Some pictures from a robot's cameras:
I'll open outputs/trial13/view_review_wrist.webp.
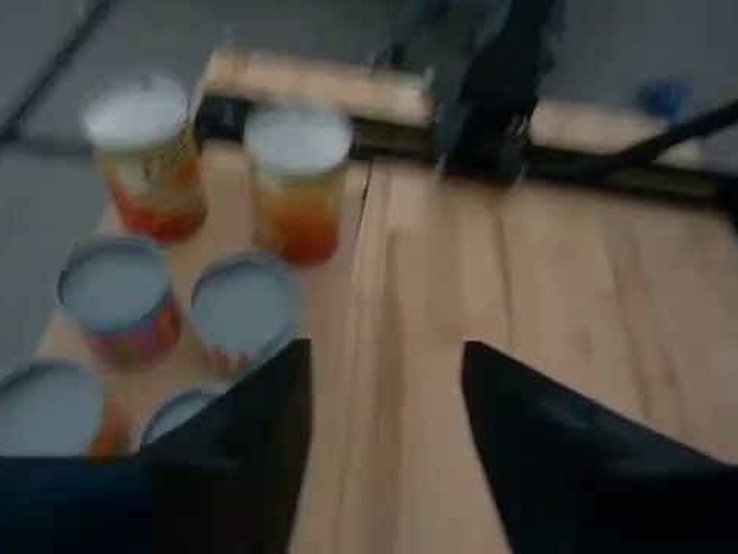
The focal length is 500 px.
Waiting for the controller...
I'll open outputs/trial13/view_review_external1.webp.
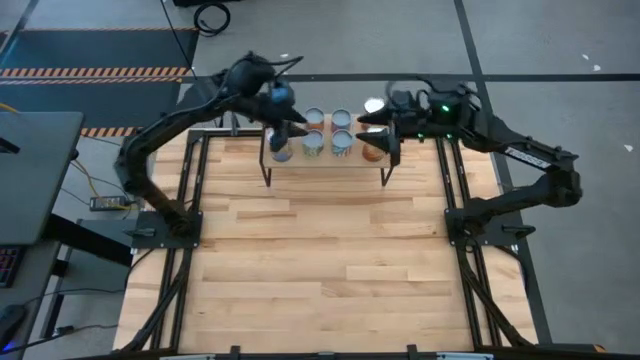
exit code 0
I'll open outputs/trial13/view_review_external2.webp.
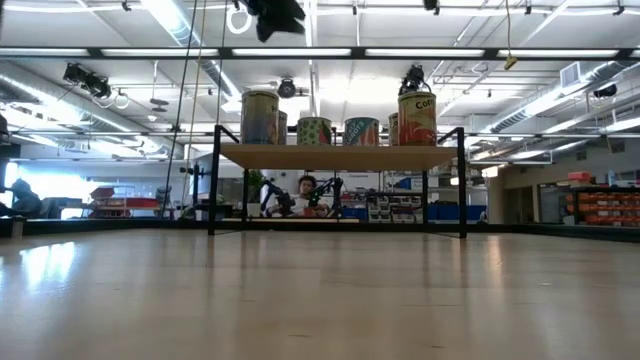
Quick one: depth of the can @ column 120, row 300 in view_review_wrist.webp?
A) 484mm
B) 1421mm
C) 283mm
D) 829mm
C
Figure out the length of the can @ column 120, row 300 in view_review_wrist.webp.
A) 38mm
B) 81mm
B
